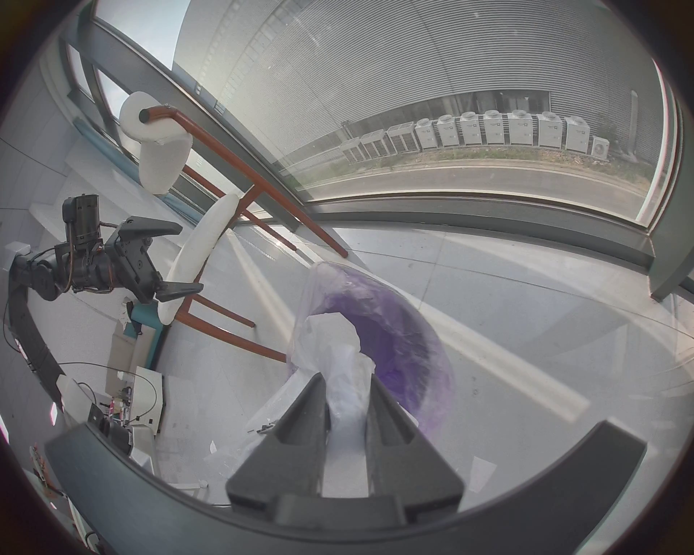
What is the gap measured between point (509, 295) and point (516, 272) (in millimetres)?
59

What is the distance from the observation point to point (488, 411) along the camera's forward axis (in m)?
0.276

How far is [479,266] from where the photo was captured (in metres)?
0.422

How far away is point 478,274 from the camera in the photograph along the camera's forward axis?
0.417 metres

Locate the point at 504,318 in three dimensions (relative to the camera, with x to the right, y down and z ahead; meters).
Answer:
(0.366, 0.093, 0.345)

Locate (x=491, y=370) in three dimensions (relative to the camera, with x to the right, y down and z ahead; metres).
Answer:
(0.314, 0.201, 0.315)

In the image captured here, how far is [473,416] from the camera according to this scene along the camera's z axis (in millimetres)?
290

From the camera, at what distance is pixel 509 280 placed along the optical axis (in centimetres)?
36.7

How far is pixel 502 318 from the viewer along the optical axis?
1.143 ft

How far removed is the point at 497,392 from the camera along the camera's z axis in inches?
11.24

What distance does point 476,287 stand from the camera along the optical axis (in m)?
0.411

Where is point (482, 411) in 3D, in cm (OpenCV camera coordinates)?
(28.7, 27.9, 28.4)

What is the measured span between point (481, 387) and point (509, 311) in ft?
0.605

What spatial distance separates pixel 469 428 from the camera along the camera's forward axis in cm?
27.9
